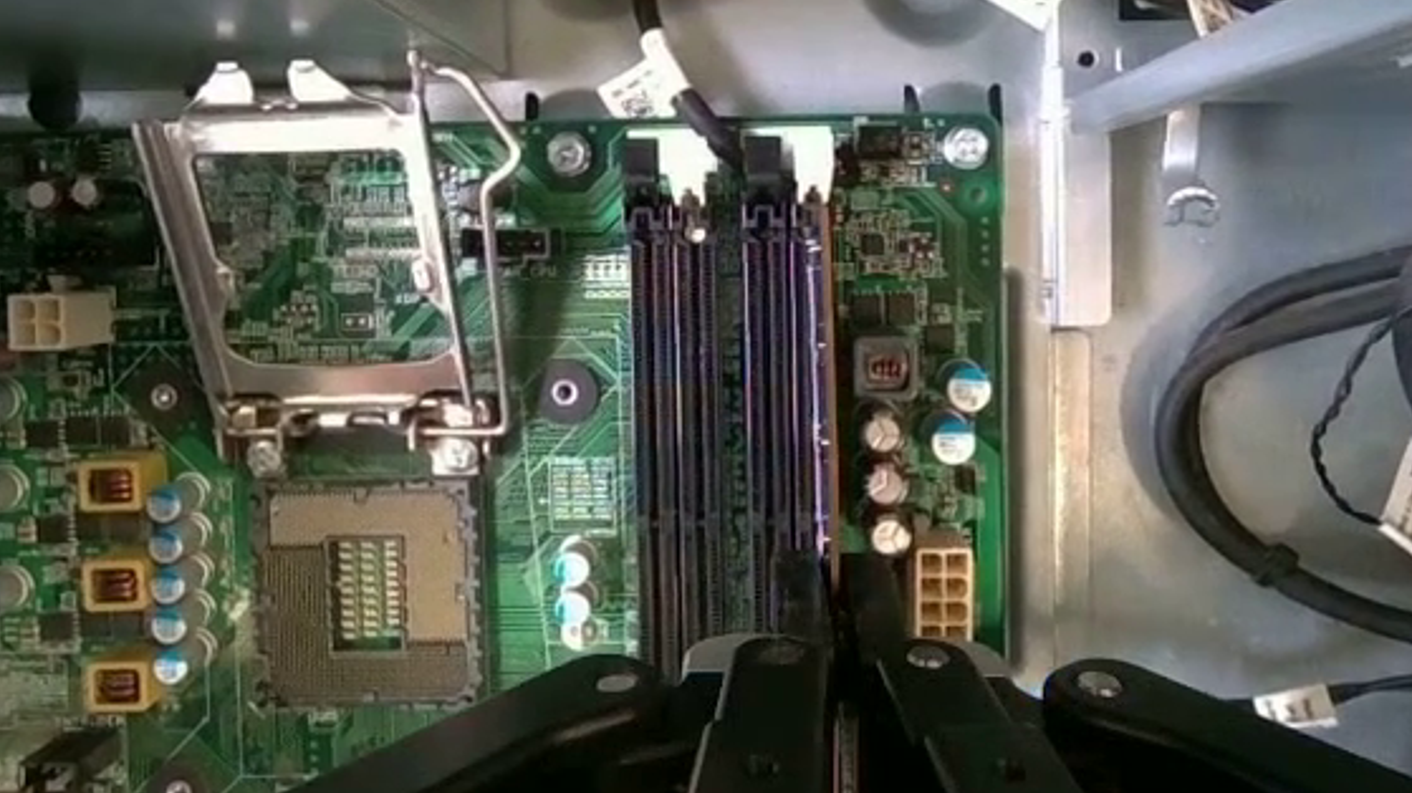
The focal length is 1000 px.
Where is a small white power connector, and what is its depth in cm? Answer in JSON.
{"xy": [938, 592], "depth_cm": 17.2}
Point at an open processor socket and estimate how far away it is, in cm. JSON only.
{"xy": [372, 604], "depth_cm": 18.3}
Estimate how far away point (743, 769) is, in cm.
8.7
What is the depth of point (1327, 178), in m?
0.193
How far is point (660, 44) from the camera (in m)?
0.179
